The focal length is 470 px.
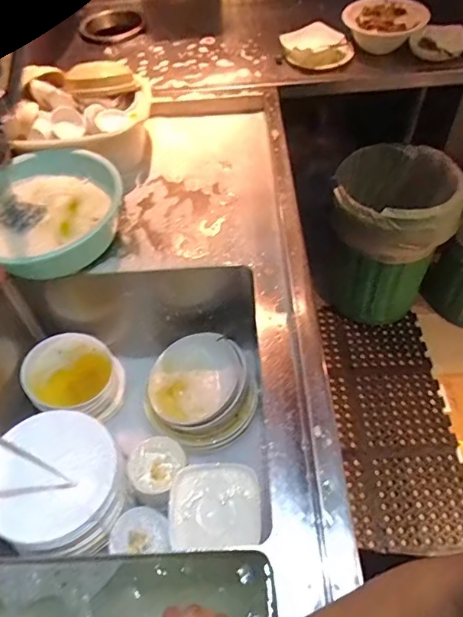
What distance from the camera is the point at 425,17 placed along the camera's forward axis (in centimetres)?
128.0

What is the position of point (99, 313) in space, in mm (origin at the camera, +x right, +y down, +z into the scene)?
(-313, 12, 1115)

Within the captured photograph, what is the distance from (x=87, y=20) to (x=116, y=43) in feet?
0.483

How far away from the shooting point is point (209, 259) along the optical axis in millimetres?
975

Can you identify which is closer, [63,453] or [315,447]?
[315,447]

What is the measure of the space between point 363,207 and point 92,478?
1.051 metres

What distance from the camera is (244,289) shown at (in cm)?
106.0

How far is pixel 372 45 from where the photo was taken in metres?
1.356

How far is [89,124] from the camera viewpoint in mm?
1023

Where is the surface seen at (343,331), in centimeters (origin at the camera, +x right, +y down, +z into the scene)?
(43.2, 9.0, 181.4)

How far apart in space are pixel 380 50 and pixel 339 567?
1366mm

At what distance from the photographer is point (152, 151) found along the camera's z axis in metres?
1.173

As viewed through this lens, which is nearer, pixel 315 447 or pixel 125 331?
pixel 315 447

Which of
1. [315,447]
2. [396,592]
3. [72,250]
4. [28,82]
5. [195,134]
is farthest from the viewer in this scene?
[195,134]

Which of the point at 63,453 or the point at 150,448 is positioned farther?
the point at 150,448

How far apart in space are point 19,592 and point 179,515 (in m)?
0.256

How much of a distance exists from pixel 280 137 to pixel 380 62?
1.760 feet

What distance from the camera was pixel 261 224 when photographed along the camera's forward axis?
1.013 metres

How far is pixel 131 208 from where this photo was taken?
1.066 metres

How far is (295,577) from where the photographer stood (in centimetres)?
61.8

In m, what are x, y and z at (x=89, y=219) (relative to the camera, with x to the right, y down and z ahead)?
(-0.290, -0.181, 0.956)

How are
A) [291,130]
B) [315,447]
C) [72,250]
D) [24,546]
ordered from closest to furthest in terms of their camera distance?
[315,447] < [24,546] < [72,250] < [291,130]

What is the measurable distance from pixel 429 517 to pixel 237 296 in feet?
2.994
